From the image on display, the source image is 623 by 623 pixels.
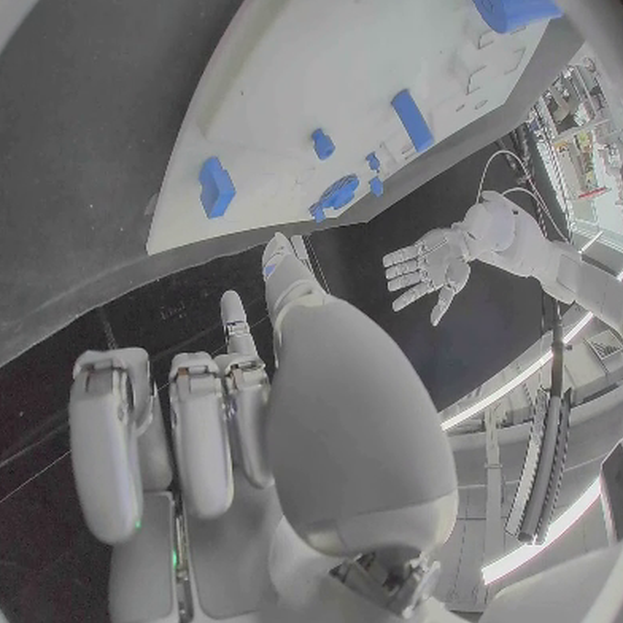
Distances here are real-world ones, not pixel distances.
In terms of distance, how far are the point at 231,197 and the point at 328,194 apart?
18.8cm

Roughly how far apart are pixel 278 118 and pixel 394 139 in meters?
0.187

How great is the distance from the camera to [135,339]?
51.7 cm

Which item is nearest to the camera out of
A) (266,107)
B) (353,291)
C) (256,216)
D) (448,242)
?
(266,107)

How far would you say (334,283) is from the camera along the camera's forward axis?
1176 mm

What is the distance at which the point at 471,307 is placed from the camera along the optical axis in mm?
1030

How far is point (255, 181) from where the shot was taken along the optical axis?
17.0 centimetres

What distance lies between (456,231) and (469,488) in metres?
3.229

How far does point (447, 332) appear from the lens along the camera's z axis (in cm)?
107.8

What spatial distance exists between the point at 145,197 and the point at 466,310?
53.39 inches

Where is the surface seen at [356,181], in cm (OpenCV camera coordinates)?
(6.6, -14.8, 28.6)

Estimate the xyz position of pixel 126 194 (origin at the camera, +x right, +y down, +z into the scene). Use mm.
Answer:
(-113, -62, 96)

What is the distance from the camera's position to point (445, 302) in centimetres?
31.7

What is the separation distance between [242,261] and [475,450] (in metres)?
3.613

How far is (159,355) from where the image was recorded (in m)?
0.551

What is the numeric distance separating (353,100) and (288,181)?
0.335ft

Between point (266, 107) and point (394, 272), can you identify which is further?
point (394, 272)

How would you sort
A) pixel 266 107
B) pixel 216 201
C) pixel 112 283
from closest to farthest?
1. pixel 266 107
2. pixel 216 201
3. pixel 112 283

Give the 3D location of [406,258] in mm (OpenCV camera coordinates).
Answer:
(184, -84, 394)

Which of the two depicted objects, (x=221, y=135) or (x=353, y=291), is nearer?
(x=221, y=135)

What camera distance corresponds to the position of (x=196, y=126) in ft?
0.289

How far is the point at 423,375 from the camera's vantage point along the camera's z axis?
113.1 centimetres

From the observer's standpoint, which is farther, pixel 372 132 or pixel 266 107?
pixel 372 132
